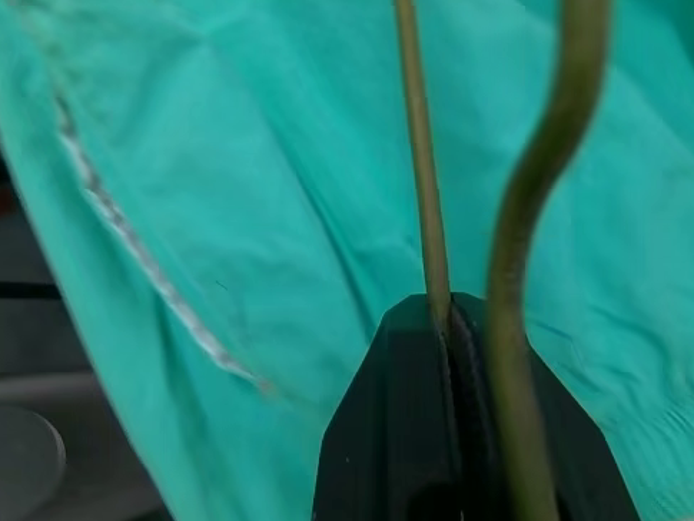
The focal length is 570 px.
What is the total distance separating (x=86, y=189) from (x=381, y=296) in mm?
88

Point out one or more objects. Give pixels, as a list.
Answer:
- thin wire (417,143)

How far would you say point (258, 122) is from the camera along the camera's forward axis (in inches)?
6.47

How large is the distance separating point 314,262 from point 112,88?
0.077 metres

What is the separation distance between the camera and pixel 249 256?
156 millimetres

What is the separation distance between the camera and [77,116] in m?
0.161

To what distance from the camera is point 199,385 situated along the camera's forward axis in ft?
0.485

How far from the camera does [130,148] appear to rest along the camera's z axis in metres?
0.162

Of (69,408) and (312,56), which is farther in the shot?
(69,408)

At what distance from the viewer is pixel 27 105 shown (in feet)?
0.541

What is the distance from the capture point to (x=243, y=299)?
154 mm

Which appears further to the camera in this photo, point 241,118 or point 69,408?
point 69,408

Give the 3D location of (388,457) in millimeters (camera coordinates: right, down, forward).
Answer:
(5, 22, 62)

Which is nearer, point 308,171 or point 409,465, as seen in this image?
point 409,465

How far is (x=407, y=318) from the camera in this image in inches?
3.17

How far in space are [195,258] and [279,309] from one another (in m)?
0.028

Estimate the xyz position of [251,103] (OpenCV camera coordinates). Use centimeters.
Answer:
(-2.8, -4.6, 16.6)

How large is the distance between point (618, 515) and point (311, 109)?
0.134m
